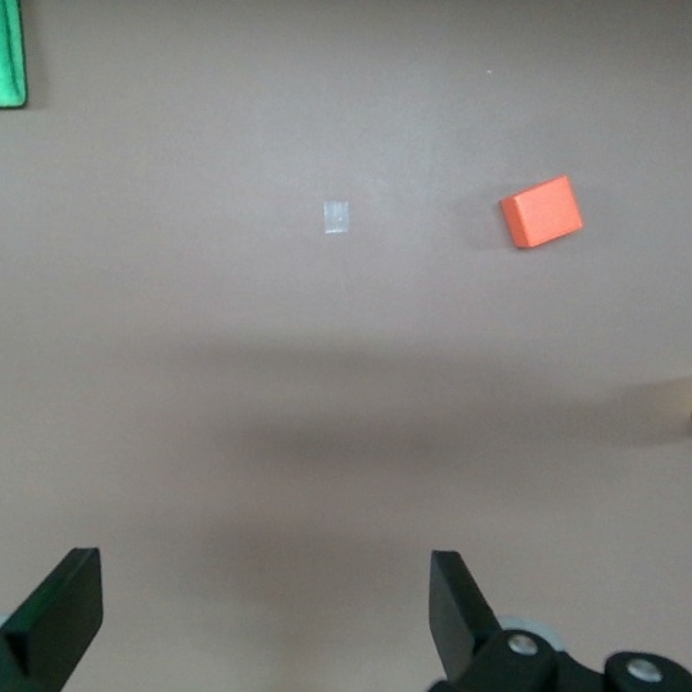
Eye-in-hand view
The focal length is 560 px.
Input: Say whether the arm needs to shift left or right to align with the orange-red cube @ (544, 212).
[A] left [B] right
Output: [B] right
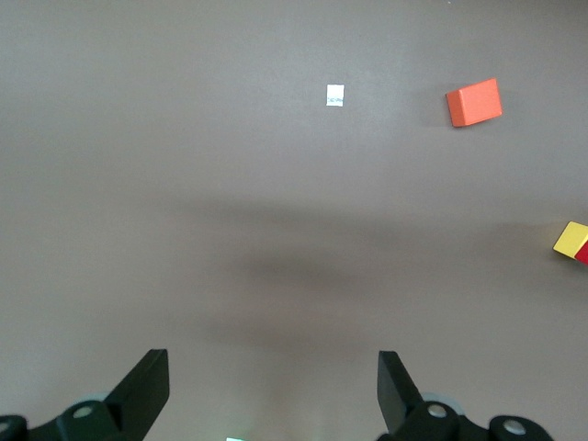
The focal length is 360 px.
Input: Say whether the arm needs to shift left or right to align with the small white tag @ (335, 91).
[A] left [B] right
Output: [B] right
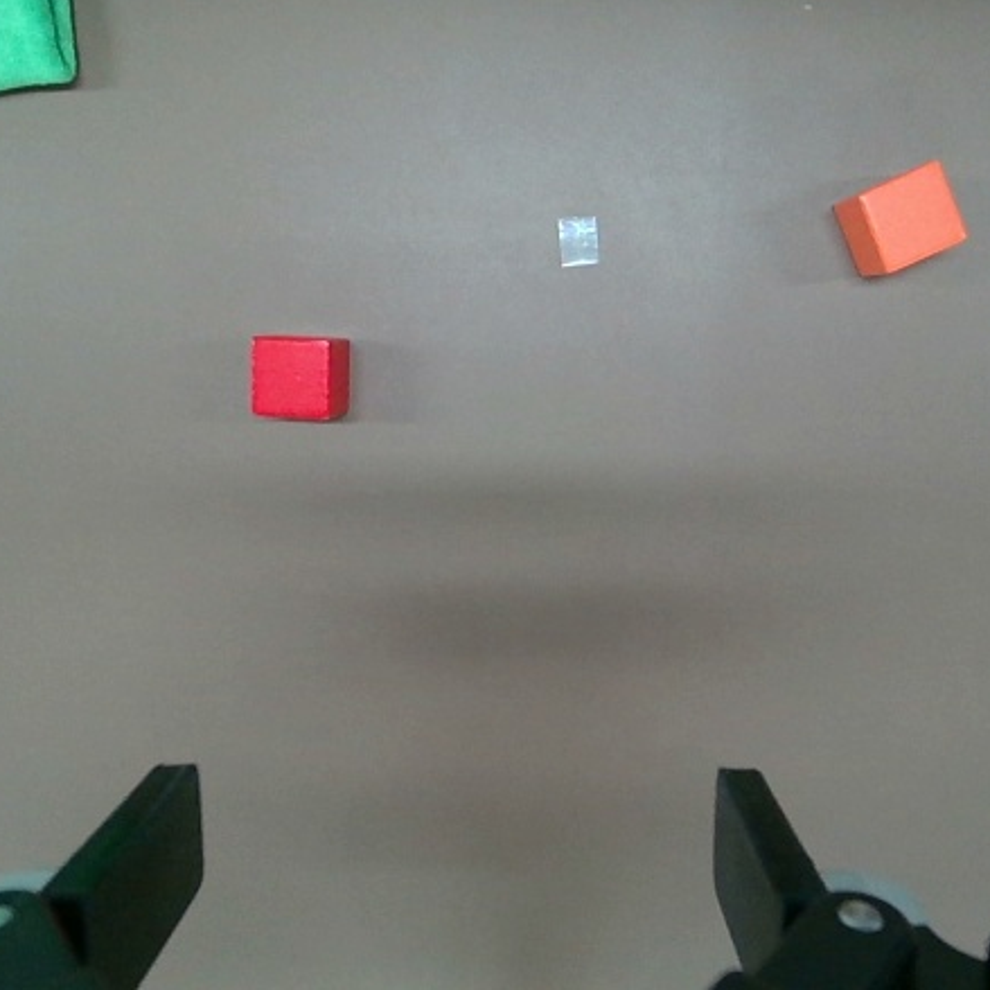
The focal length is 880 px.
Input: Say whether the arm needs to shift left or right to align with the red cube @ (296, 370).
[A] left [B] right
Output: [A] left
